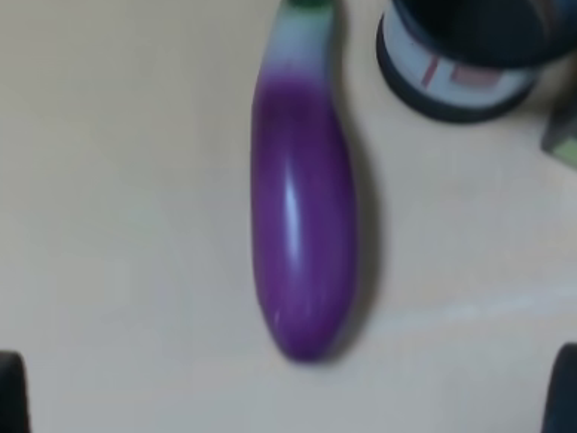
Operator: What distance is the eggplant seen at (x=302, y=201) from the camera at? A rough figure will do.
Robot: 40 cm
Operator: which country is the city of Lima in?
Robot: Peru
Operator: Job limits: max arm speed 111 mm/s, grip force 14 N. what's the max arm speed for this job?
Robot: 111 mm/s
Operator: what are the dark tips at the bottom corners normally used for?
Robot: They are used to grip and pick up objects.
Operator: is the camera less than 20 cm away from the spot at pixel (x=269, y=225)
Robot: No
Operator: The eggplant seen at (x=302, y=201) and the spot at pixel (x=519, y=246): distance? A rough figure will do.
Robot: 11 cm
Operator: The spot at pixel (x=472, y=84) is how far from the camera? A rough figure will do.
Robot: 39 cm
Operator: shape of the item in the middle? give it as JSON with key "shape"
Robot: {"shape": "elongated, rounded at the bottom end"}
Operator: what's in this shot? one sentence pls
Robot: A purple eggplant lies on a pale surface, with a dark-and-white round object at the top right and dark gripper tips at the bottom corners.
